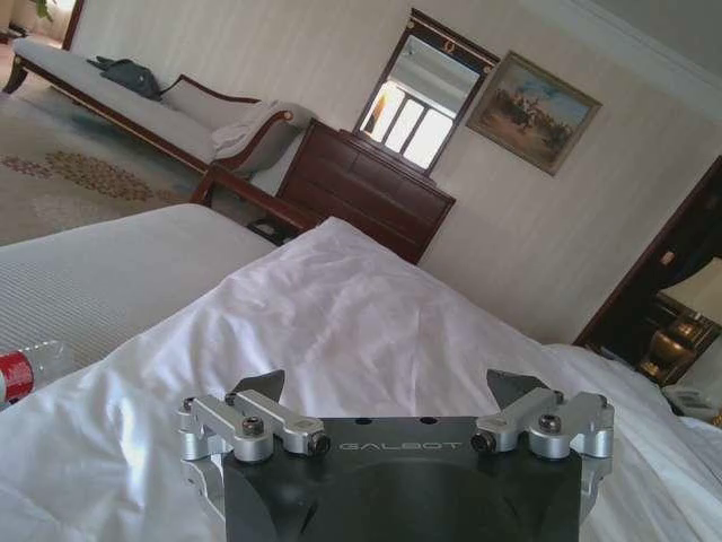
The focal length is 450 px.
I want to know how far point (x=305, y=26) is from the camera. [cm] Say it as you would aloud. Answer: three hundred thirty-one centimetres
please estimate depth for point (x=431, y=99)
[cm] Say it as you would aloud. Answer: three hundred thirty-five centimetres
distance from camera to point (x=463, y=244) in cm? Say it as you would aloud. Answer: three hundred sixty-two centimetres
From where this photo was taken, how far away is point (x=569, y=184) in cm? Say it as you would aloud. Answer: three hundred forty-four centimetres
